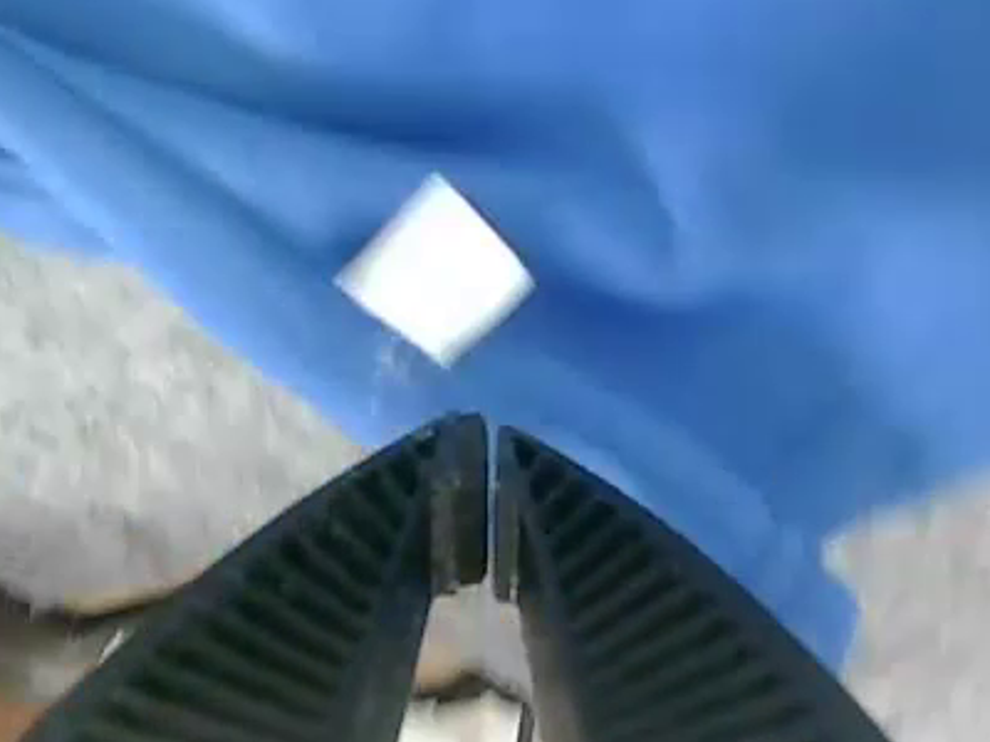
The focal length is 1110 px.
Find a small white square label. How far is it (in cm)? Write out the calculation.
Pixel: (436, 270)
Edge pixels: (384, 225), (489, 330)
Size in the image = √((489 - 384)² + (330 - 225)²) = 148 px
Real size ≈ 2.5 cm
Distance from the camera = focal length · real size / size in the image = 1110 · 2.5 / 148 = 18.8 cm
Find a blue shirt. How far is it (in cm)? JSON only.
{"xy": [615, 45], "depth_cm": 16.3}
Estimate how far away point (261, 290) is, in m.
0.185
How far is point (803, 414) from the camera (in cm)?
20.1
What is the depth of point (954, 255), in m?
0.179
